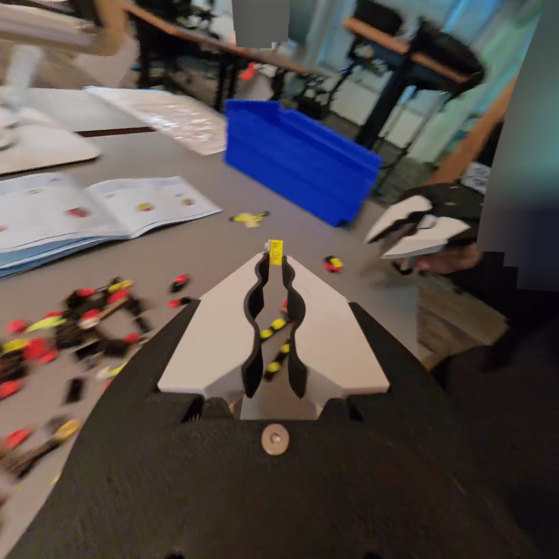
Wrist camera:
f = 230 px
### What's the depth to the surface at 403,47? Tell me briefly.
About 116.5 centimeters from the camera.

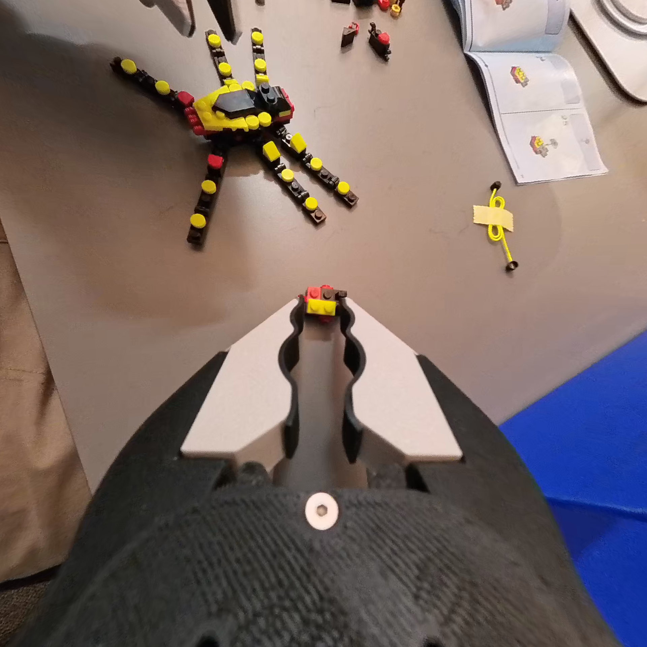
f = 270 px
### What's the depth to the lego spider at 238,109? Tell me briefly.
About 16.0 centimeters from the camera.

